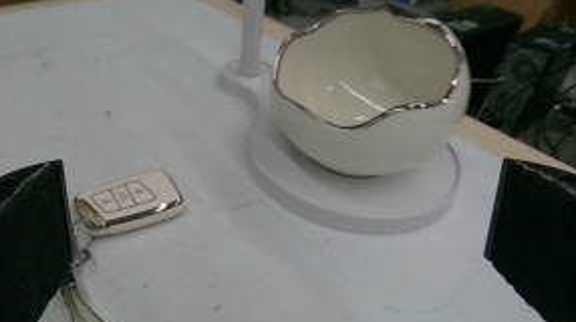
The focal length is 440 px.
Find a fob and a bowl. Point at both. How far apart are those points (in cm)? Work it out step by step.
Fob: pixel (129, 200), depth ≈ 28.8 cm
Bowl: pixel (369, 87), depth ≈ 35.6 cm
Difference across the image ≈ 19.8 cm
Depth difference = 35.6 − 28.8 = 6.8 cm
Straight-line distance = √(difference across the image² + depth difference²) = √(19.8² + 6.8²) = 20.9 cm
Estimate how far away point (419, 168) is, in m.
0.333
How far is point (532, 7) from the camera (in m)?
2.076
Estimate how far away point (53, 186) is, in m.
0.086
